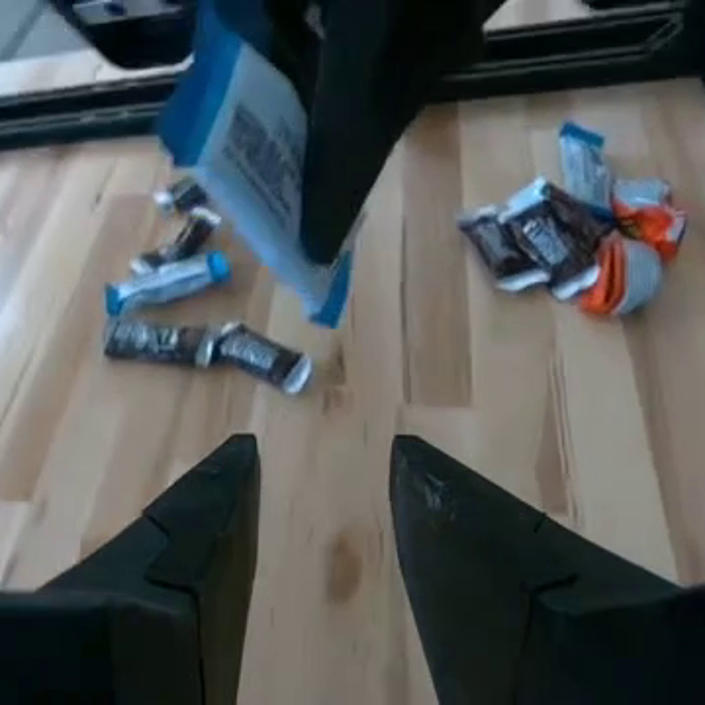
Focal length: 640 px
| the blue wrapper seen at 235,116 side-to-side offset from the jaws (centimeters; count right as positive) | -1.7 |
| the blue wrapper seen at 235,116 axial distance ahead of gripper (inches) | 1.3 |
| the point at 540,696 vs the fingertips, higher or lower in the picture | lower |
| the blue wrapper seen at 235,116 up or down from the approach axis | up |
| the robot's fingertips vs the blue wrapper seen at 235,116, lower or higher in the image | lower |
